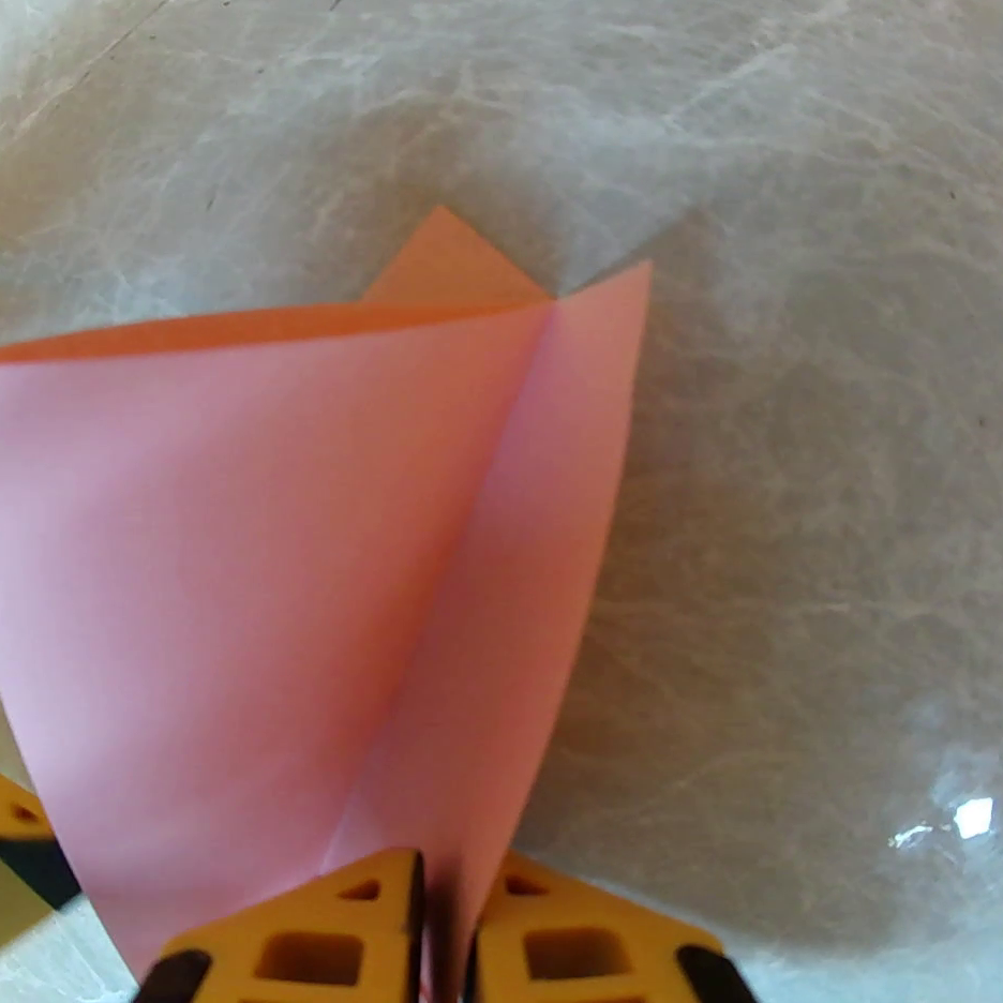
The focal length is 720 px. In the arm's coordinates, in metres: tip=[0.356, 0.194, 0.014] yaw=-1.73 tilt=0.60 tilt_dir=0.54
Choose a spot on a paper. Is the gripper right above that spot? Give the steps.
Paper: at (243, 548)
Where the gripper would land: (473, 821)
Offset right in the image: about -0.015 m
Offset up in the image: about 0.044 m
Image right, in the arm's axes = (cos(yaw), sin(yaw)) = (cos(-1.73), sin(-1.73)) = (-0.159, -0.987)
Image up, in the arm's axes = (-sin(yaw), cos(yaw)) = (0.987, -0.159)
Move = offset right * image right + offset up * image up = -0.015 * (-0.159, -0.987) + 0.044 * (0.987, -0.159) = (0.046, 0.008) m
New position = tip + move = (0.356, 0.194) + (0.046, 0.008) = (0.402, 0.202) m
Distance to move = sqrt(0.046^2 + 0.008^2) = 0.047 m
Lined up (within 0.02 m)? 0.047 >= 0.02, so no
